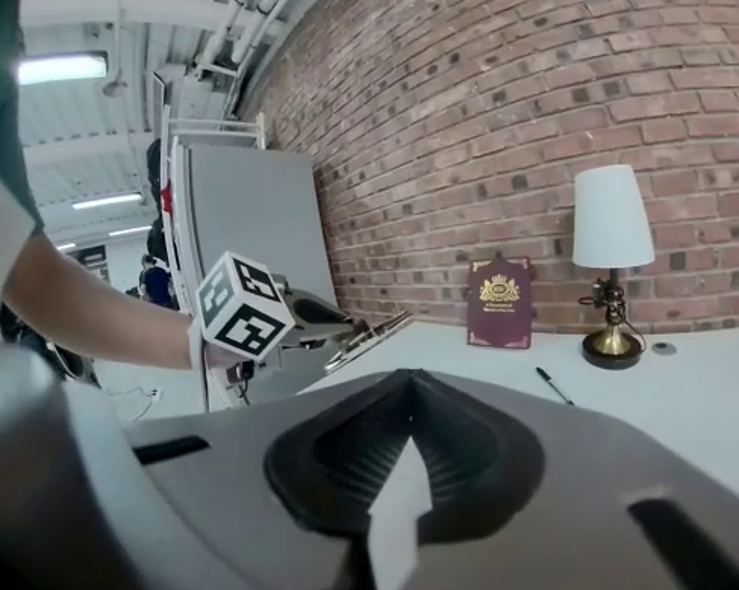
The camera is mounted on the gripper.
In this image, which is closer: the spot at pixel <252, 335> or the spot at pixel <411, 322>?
the spot at pixel <252, 335>

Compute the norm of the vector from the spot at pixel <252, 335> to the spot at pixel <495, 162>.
621 mm

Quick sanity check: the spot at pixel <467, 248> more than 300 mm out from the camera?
yes

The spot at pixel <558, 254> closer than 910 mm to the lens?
yes

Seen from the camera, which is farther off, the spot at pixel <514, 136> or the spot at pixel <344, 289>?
the spot at pixel <344, 289>

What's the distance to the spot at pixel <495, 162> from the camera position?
462 mm

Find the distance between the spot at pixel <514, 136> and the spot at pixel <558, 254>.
318 mm

